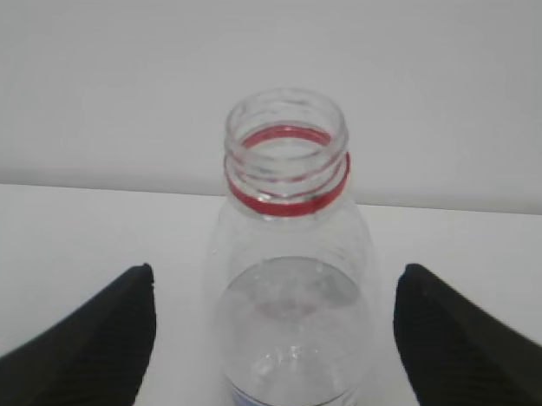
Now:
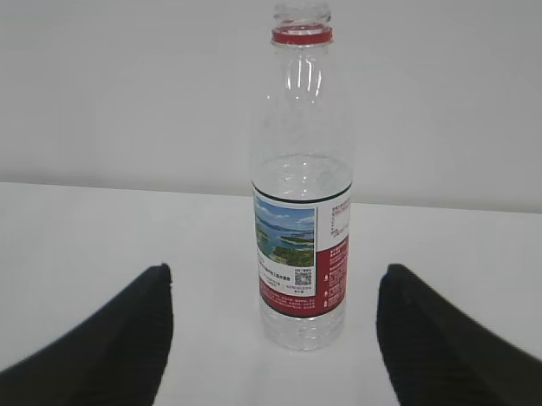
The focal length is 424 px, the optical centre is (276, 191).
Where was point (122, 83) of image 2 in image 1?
[30, 50]
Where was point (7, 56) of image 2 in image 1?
out of view
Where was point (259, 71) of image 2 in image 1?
[227, 37]
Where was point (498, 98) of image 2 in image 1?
out of view
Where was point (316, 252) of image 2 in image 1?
out of view
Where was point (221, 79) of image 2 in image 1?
[172, 47]
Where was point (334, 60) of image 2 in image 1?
[338, 23]
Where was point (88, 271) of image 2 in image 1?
[17, 333]
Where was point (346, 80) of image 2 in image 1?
[354, 52]
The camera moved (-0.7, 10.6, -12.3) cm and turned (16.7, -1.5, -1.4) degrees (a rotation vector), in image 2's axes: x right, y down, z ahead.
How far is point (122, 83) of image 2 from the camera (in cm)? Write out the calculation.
Same point in image 1: (30, 50)
Lens distortion: small
Corrected for the turn = (30, 50) rotated by (-16.7, 1.5, 1.4) degrees = (59, 174)
Disparity in y = 174 - 83 = 91 px
Pixels from centre = 174 - 191 = -17 px
Depth = (focal length * move down - pixels from centre * move ahead) / disparity = (424 * 10.6 - (-17) * (-12.3)) / 91 = (4494.4 - 209.1) / 91 = 4285.3 / 91 = 47.1 cm
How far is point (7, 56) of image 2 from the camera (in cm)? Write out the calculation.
Same point in image 1: out of view, so can't triangulate
Depth: about 47.4 cm
